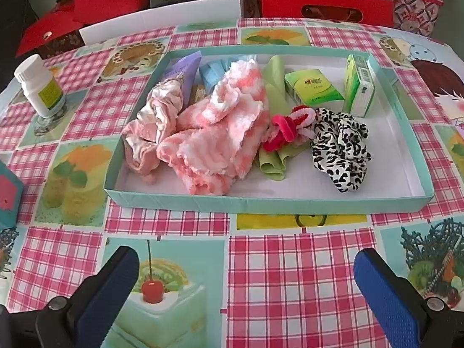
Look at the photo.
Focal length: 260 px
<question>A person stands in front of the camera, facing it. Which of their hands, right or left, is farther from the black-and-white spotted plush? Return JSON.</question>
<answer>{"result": "right"}</answer>
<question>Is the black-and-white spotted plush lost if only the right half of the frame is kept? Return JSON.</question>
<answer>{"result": "no"}</answer>
